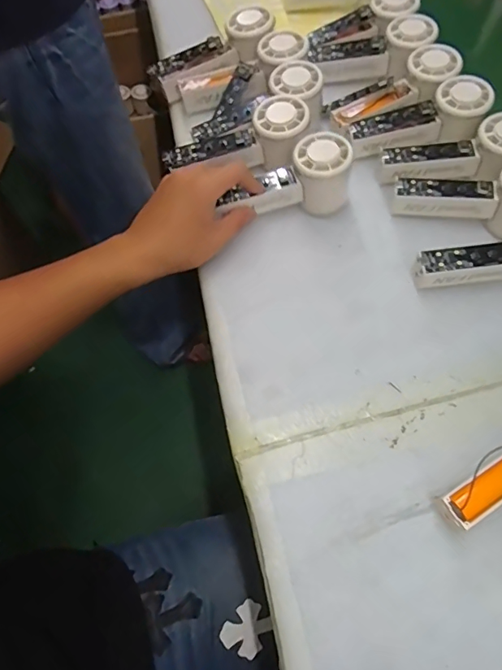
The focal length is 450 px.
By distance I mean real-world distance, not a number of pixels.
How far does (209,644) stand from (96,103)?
717 millimetres

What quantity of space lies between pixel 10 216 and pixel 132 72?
1.672 feet

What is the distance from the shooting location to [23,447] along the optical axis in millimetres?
957

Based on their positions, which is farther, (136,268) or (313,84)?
(313,84)

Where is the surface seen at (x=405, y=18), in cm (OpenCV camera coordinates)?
(18.0, -36.5, 53.7)

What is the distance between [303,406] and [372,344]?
91 millimetres

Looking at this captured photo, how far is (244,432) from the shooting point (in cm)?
37.6

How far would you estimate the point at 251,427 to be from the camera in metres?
0.378

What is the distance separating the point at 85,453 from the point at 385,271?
81.2 centimetres

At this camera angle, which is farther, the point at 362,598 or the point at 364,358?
the point at 364,358

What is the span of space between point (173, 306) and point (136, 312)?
0.090 metres

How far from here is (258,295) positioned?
439 millimetres

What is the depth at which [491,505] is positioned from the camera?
12.43 inches

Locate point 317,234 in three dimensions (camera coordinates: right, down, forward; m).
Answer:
(0.070, -0.105, 0.479)

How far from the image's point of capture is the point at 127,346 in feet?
3.734

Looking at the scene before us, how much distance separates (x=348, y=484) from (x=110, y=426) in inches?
31.84

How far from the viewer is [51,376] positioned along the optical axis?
1019mm

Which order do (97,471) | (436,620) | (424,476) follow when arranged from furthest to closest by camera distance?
(97,471), (424,476), (436,620)

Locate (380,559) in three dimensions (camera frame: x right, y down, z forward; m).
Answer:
(0.096, 0.166, 0.325)

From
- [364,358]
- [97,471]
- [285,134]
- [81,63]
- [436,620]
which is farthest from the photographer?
[97,471]

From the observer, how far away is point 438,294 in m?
0.437

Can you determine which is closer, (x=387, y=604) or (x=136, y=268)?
(x=387, y=604)

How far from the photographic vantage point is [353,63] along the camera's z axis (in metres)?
0.554
